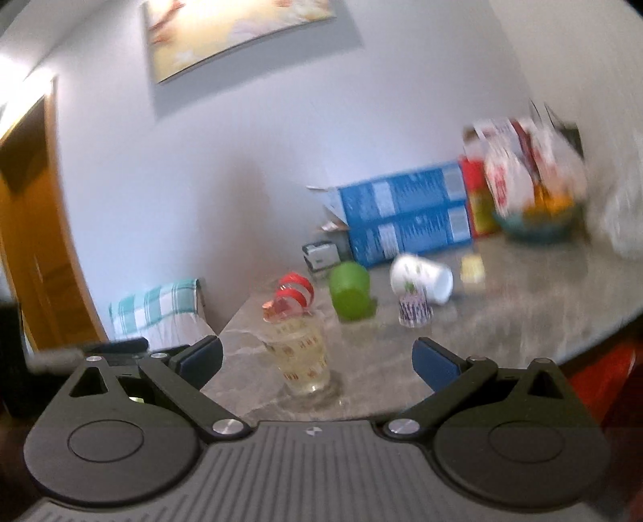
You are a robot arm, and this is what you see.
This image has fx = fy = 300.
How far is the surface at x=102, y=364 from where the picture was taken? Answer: Approx. 72 millimetres.
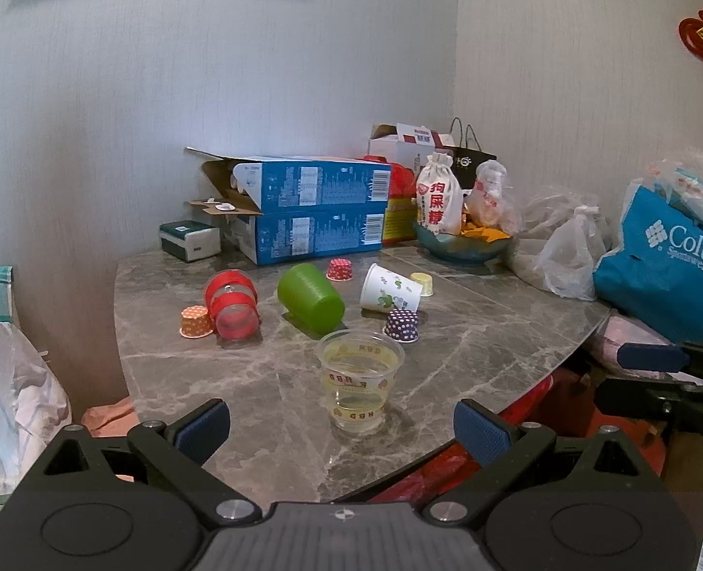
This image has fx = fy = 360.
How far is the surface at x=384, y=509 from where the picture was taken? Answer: Approx. 57 millimetres.
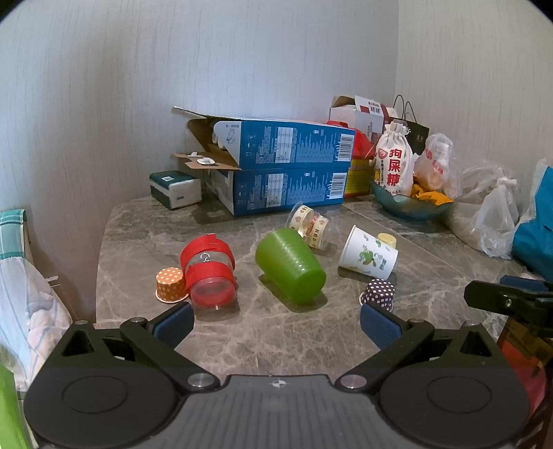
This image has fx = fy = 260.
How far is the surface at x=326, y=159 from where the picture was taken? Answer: Approx. 575 millimetres.
